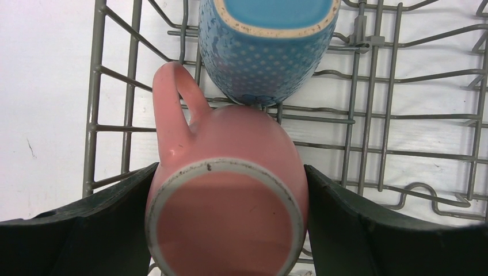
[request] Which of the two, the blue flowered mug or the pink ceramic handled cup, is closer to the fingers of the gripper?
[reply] the pink ceramic handled cup
